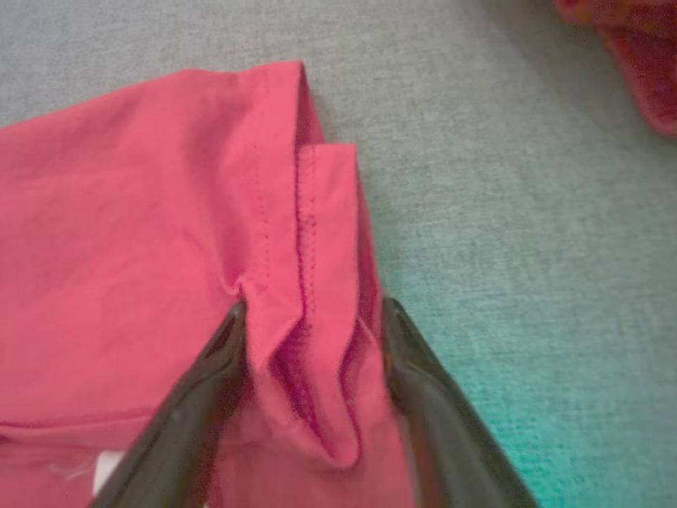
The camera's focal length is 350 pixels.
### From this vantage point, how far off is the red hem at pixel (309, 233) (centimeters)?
approximately 9.9cm

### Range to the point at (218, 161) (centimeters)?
approximately 11.0cm

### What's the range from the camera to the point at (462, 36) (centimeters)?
approximately 13.0cm

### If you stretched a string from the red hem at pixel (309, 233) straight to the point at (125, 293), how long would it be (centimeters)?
approximately 6.0cm

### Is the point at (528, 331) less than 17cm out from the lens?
yes

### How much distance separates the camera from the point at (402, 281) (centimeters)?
approximately 10.1cm

